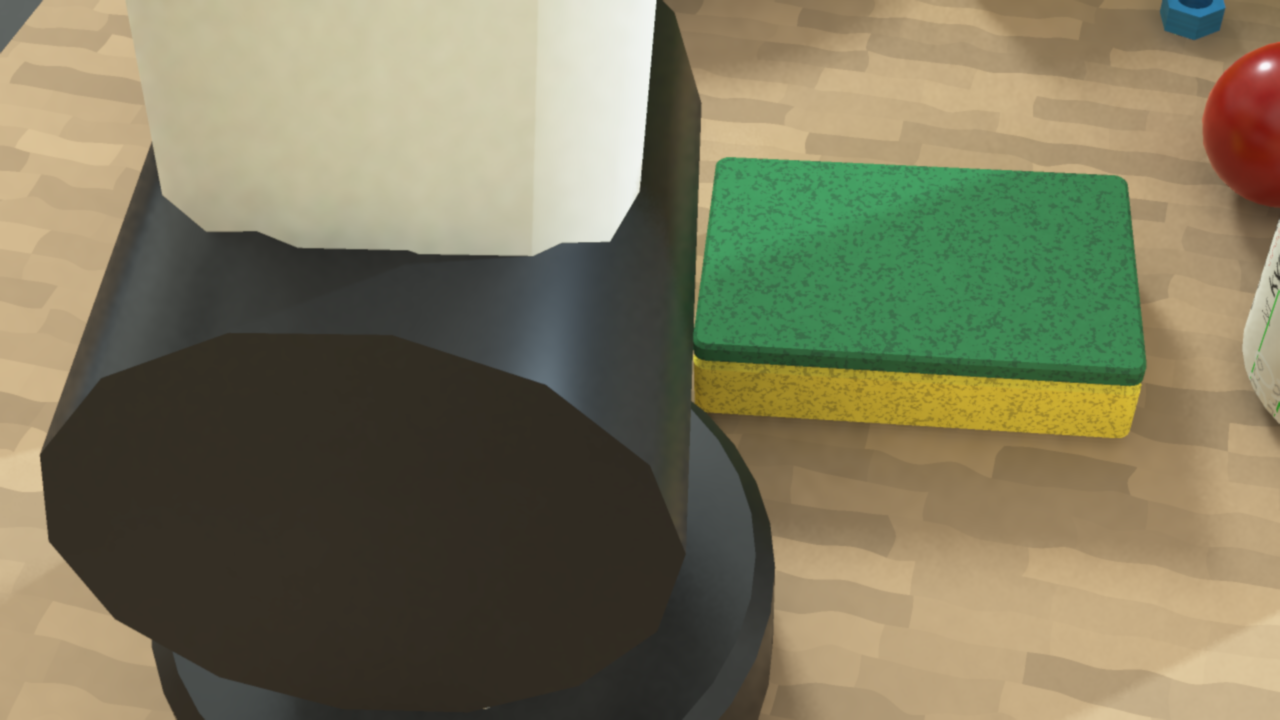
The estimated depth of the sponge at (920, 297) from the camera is 40.6 centimetres.
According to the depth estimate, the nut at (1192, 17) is 50.2 centimetres from the camera.
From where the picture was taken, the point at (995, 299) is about 40.5 centimetres away.
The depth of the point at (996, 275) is 41.0 centimetres.
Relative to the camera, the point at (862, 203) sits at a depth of 42.9 centimetres.
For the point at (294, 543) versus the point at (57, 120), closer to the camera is the point at (294, 543).
